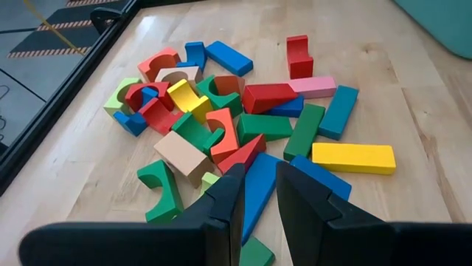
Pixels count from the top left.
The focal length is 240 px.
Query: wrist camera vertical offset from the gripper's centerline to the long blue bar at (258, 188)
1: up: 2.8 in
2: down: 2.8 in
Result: 2
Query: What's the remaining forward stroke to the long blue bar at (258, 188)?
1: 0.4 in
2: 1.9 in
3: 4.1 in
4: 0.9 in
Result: 3
